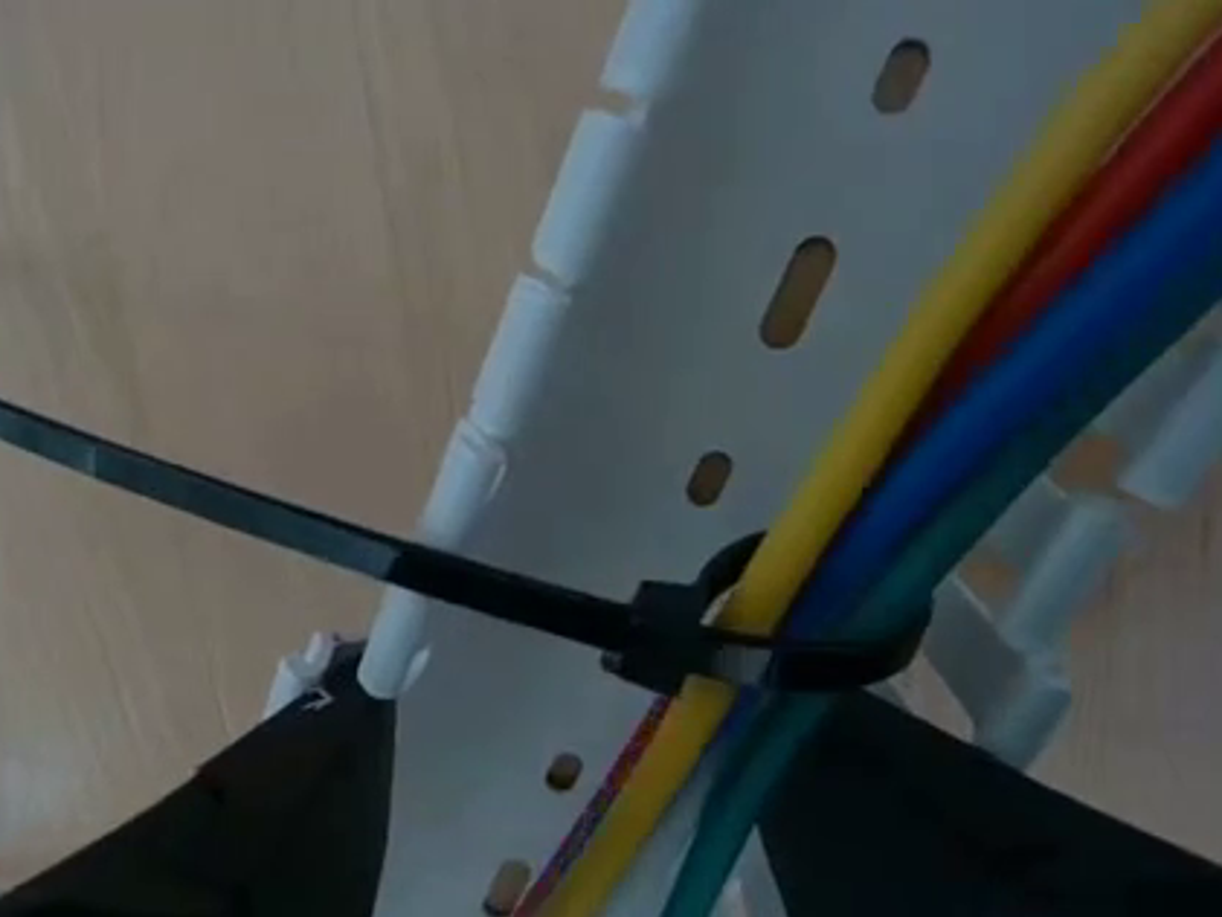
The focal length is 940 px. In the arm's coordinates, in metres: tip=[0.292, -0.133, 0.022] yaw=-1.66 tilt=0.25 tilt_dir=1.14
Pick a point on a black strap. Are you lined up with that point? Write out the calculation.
Black strap: at (561, 610)
Spot straight below the gripper: (591, 608)
Gap right in the image ≈ 0.003 m
Gap up in the image ≈ 0.018 m
Image right, in the arm's axes = (cos(yaw), sin(yaw)) = (cos(-1.66), sin(-1.66)) = (-0.089, -0.996)
Image up, in the arm's axes = (-sin(yaw), cos(yaw)) = (0.996, -0.089)
Move = gap right · image right + gap up · image up = 0.003 · (-0.089, -0.996) + 0.018 · (0.996, -0.089) = (0.018, -0.005) m
New position = tip + move = (0.292, -0.133) + (0.018, -0.005) = (0.310, -0.138) m
Length of the move = √(0.018² + (-0.005)²) = 0.019 m
Lined up (within 0.02 m)? 0.019 < 0.02, so yes
